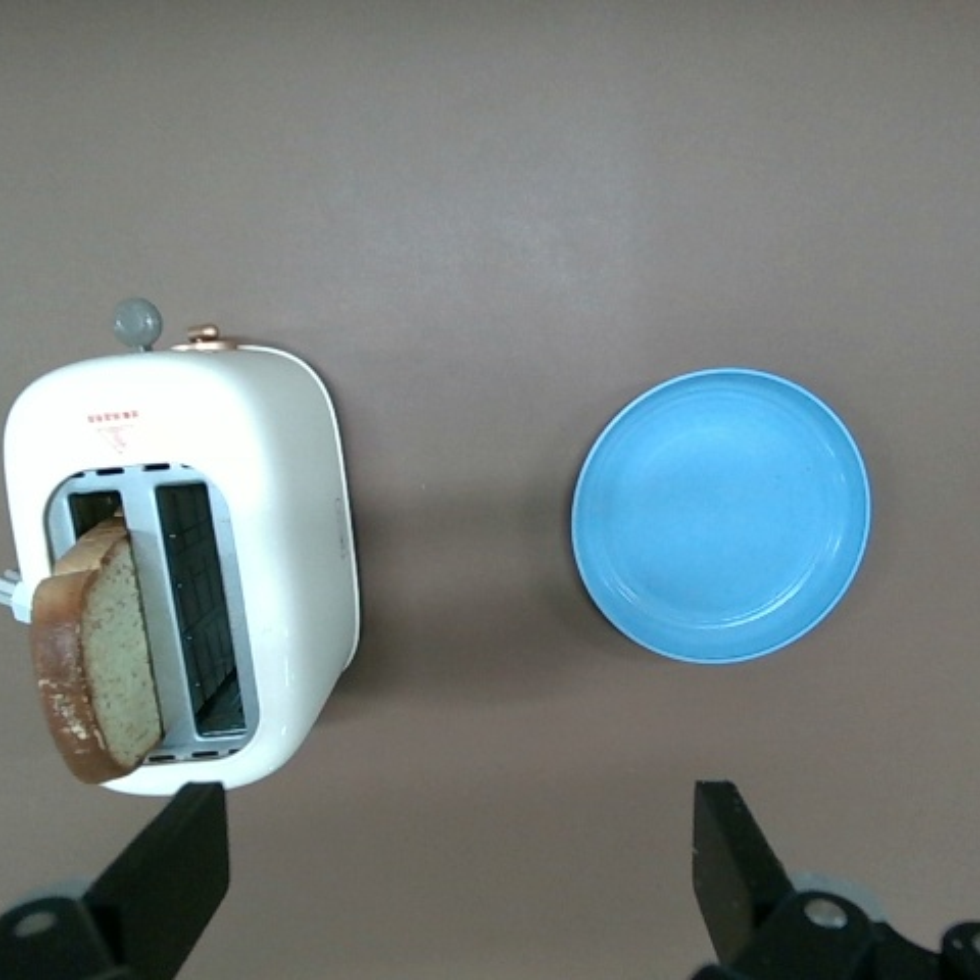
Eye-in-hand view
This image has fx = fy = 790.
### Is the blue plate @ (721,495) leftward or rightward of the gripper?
It's right for the blue plate @ (721,495).

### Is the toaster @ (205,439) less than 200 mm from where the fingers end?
no

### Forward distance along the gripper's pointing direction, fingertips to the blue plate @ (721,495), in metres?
0.38 m forward.

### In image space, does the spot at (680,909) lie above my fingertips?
No.

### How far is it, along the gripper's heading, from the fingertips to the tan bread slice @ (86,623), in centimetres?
It's 17 cm.

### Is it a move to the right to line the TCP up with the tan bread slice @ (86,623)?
no

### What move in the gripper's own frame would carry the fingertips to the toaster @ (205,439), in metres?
It's 0.13 m left, 0.07 m up and 0.21 m forward.

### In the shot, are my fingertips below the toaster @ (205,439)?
Yes.

